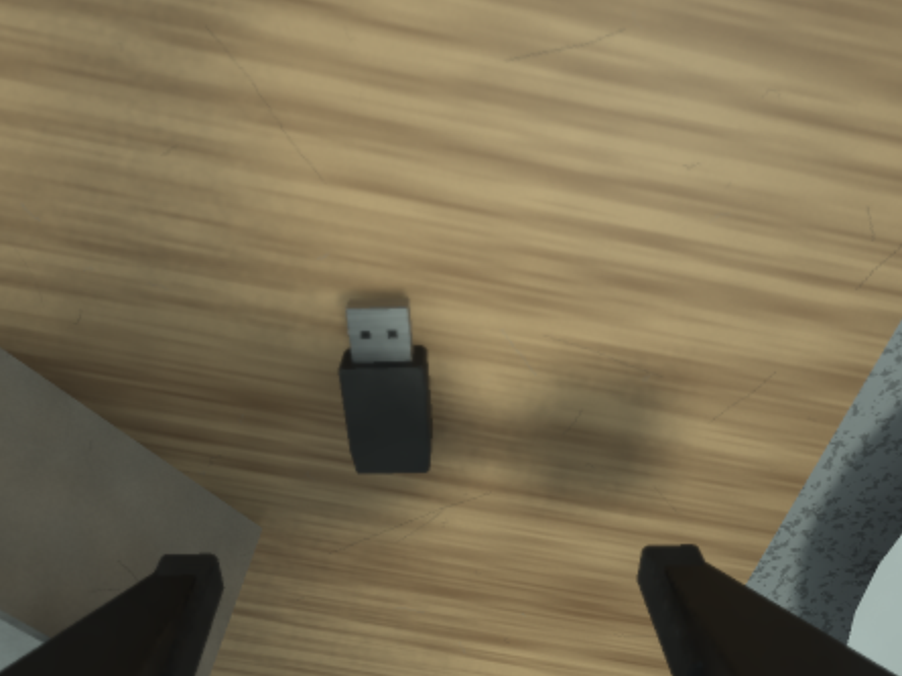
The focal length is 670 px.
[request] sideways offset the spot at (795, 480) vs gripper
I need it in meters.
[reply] Right by 0.083 meters
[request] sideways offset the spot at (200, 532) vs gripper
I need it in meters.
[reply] Left by 0.051 meters
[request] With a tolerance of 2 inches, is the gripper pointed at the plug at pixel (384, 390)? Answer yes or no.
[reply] Yes
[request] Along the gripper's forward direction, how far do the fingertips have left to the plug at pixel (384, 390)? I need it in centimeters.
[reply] About 2.4 centimeters
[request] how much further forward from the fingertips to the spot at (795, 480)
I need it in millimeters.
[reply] About 29 millimeters
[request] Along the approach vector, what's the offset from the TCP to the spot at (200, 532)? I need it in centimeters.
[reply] About 2.4 centimeters
